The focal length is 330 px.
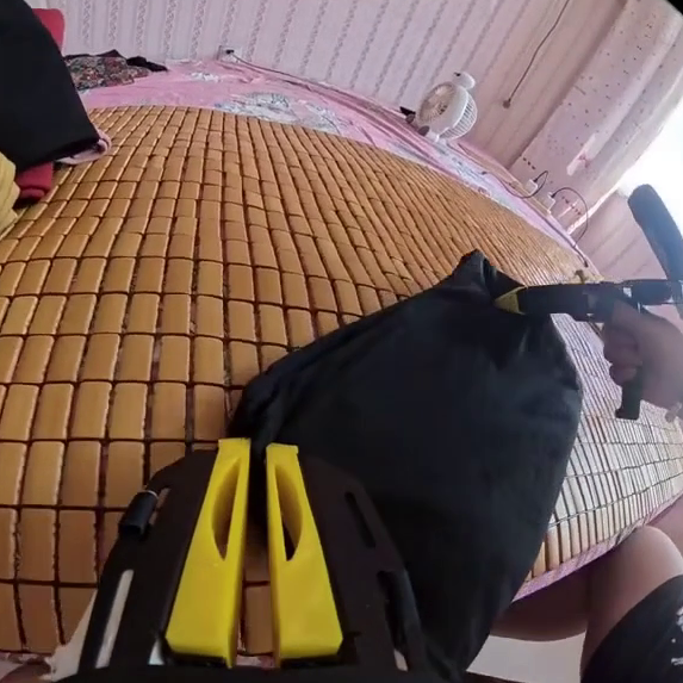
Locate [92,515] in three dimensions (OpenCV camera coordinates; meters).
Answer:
(-0.115, 0.075, 0.111)

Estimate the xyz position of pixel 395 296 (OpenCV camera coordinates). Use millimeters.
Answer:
(50, -43, 322)

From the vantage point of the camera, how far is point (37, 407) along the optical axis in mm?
131

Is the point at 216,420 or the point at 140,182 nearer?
the point at 216,420

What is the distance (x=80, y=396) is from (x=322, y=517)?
6.02 inches

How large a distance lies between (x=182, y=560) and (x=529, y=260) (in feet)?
2.55

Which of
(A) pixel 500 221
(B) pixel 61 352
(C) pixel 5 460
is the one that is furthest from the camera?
(A) pixel 500 221

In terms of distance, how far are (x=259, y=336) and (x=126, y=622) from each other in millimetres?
192

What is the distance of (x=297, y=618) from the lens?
0.05m

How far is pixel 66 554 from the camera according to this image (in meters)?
0.09

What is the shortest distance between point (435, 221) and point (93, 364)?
1.671ft

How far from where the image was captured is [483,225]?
64.4 centimetres

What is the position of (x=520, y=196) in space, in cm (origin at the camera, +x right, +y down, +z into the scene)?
(68.3, -57.8, 118.1)

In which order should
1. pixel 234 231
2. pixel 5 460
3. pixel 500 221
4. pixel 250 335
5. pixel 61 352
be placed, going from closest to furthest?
pixel 5 460
pixel 61 352
pixel 250 335
pixel 234 231
pixel 500 221

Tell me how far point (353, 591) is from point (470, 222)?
26.29 inches

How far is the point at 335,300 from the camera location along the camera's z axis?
28.1 centimetres

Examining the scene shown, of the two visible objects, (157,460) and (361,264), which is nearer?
(157,460)

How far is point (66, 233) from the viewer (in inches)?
8.77

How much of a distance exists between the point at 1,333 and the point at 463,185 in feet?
3.07

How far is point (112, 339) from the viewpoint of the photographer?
17.6 cm

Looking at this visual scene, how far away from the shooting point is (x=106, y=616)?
0.04 meters

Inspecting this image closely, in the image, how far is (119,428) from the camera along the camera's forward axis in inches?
5.65

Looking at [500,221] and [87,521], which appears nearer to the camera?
[87,521]
